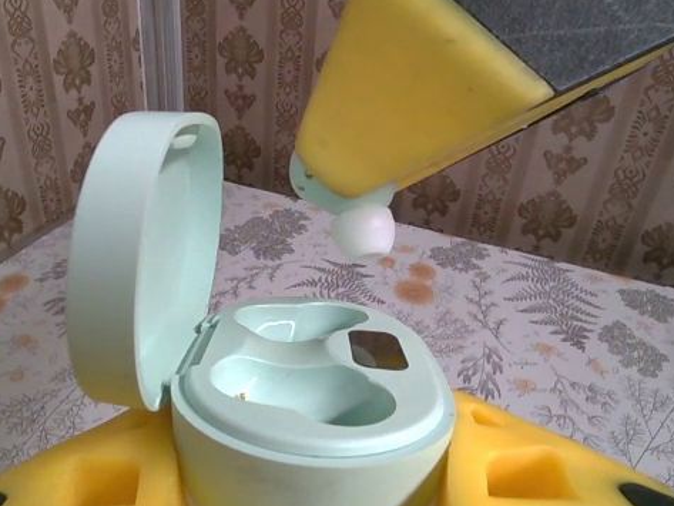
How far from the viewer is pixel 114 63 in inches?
26.92

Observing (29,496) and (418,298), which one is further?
(418,298)

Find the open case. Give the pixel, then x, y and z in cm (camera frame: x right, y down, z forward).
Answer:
[309, 451], at (-0.3, 2.2, 6.2)

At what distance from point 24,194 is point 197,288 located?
598 millimetres

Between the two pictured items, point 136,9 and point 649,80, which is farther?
point 136,9

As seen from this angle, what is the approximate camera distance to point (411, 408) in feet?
0.234

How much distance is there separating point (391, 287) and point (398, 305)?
0.030 metres

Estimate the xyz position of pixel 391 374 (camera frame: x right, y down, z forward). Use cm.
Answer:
(0.8, 1.7, 8.1)

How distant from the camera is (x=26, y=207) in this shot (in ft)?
1.989

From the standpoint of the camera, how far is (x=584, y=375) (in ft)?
1.629

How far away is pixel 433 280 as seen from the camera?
0.595 meters

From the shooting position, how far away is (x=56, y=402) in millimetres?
408

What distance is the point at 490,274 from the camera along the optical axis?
2.024ft

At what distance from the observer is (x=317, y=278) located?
1.890ft

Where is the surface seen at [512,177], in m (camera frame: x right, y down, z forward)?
(0.212, -0.092, 0.685)

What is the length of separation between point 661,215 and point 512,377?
0.315m

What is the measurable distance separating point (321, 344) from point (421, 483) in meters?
0.028

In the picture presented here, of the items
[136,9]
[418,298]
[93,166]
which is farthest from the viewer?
[136,9]
